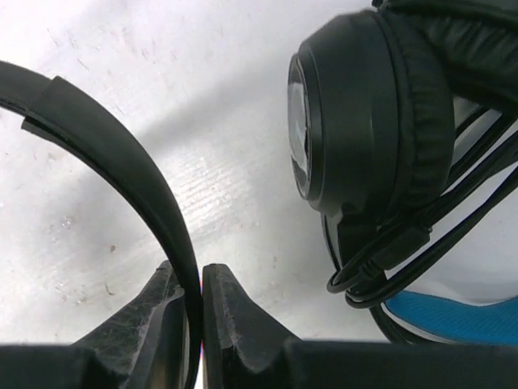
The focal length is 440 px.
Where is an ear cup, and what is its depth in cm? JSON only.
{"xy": [425, 98], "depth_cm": 16.0}
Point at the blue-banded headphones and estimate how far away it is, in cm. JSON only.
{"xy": [510, 41], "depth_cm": 15.6}
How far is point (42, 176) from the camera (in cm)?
29.3
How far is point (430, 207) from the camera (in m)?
0.176
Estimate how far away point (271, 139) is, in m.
0.267
